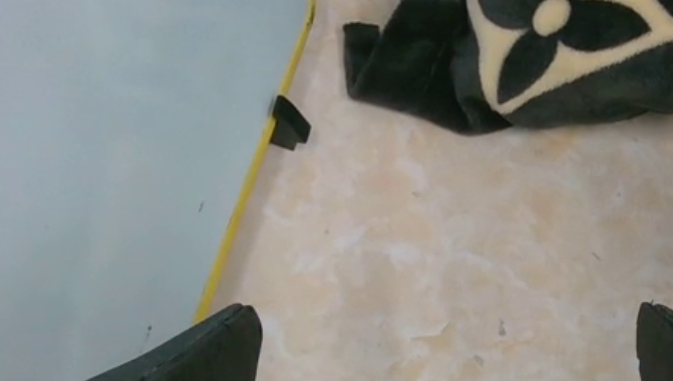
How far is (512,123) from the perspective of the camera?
44.3 cm

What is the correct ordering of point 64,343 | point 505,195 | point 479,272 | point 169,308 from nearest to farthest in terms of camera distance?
point 64,343 < point 169,308 < point 479,272 < point 505,195

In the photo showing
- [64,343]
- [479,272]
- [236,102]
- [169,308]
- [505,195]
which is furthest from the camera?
[505,195]

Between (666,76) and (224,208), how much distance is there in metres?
0.27

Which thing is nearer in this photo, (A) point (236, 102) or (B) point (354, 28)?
(A) point (236, 102)

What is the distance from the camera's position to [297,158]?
40.8cm

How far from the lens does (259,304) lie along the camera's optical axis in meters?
0.36

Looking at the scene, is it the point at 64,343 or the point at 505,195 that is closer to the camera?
the point at 64,343

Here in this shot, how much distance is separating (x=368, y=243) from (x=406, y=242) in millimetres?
24

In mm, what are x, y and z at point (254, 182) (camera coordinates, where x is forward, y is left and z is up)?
(395, 46, 4)

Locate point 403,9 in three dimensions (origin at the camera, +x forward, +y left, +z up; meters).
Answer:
(0.432, -0.045, 0.117)

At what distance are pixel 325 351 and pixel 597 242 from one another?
20.0 cm

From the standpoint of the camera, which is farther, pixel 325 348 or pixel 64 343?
pixel 325 348

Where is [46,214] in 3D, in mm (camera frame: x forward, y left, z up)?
(255, 102, -9)

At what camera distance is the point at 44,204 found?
0.836ft

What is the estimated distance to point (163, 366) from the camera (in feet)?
0.36

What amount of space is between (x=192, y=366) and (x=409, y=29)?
35.5 cm

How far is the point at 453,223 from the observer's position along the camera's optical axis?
1.336ft

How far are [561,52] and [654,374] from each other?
28.1cm

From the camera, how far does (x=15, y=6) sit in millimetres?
245

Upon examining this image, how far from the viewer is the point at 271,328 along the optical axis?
358 millimetres

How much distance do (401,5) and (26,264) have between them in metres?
0.28

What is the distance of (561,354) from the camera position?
0.38m
